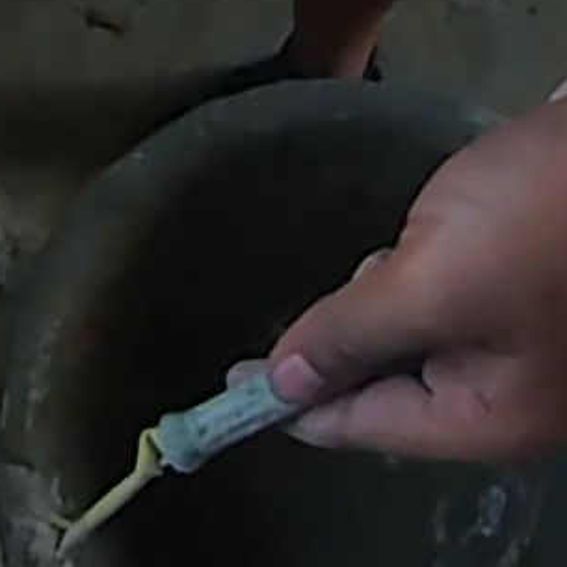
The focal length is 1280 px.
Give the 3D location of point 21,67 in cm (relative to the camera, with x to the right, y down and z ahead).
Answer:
(-24.9, -20.5, 121.7)

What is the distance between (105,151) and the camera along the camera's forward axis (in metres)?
1.185

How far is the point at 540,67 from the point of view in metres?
1.242

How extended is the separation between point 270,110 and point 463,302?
290mm

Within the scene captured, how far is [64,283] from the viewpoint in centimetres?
54.6

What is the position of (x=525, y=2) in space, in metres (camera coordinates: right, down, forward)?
(0.235, -0.273, 1.248)

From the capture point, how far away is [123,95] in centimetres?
121.1

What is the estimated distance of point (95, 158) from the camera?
1.191 meters

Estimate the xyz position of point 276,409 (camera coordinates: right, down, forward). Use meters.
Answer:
(-0.002, 0.033, 0.328)

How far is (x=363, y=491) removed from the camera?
0.699m

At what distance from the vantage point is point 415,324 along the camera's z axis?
0.938 ft

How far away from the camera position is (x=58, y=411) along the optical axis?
54.6 cm

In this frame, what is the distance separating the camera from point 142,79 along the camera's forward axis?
1222mm
